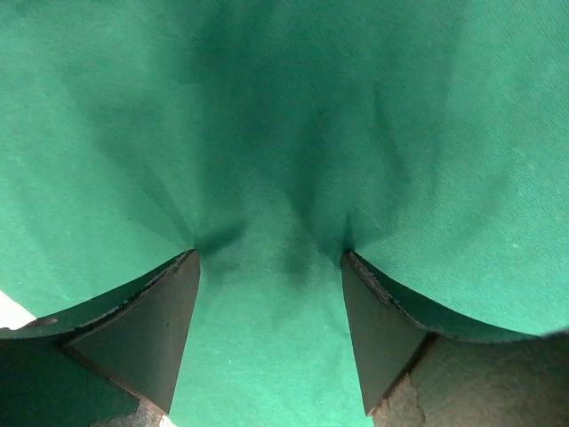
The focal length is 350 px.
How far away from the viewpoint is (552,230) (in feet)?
0.430

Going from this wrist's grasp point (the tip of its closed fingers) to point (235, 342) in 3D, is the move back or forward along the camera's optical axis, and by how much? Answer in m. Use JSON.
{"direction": "forward", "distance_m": 0.043}

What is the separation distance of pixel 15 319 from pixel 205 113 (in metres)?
0.179

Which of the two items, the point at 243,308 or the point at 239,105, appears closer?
the point at 239,105

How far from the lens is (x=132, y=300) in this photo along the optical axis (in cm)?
9.0

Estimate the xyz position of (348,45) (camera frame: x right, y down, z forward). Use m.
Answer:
(0.019, -0.049, 0.099)

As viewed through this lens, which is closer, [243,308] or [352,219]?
[352,219]

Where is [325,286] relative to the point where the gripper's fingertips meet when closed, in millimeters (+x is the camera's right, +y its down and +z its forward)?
(25, 14, 10)

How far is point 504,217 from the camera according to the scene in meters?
0.129

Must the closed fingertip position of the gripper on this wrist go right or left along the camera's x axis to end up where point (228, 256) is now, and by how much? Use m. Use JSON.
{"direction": "left", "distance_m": 0.019}

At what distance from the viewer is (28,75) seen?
112mm

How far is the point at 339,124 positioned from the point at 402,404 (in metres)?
0.081

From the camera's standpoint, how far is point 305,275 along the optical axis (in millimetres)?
156

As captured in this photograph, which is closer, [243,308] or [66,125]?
[66,125]

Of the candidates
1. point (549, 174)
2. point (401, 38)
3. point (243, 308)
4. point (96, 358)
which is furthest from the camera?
point (243, 308)

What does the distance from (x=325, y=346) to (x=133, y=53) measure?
0.160 m

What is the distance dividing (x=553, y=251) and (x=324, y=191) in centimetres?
9.5

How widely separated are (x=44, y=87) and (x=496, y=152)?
0.494ft

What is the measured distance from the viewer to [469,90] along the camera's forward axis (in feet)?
0.338

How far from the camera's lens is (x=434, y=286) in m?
0.154

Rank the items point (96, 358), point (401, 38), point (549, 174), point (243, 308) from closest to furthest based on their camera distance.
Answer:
1. point (96, 358)
2. point (401, 38)
3. point (549, 174)
4. point (243, 308)

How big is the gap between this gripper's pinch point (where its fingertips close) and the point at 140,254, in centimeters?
5.9

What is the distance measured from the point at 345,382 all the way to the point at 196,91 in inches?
7.11

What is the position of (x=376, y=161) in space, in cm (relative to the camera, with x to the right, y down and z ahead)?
(3.2, -1.9, 12.0)

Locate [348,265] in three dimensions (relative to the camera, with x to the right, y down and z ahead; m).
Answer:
(0.025, 0.018, 0.134)

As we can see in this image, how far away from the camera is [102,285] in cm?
17.2

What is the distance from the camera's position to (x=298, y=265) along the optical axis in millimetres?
153
